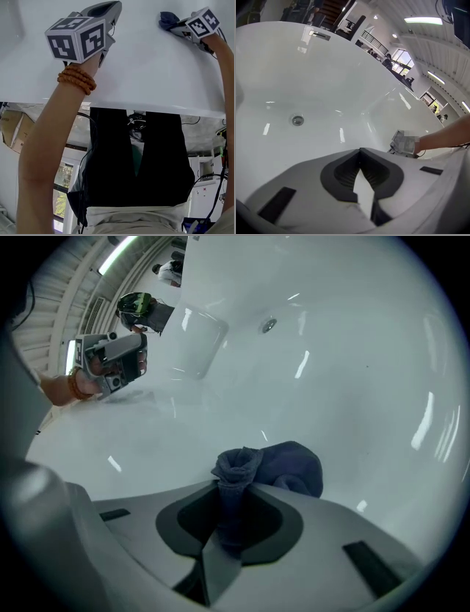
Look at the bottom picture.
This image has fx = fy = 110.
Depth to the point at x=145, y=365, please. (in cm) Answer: 21 centimetres.
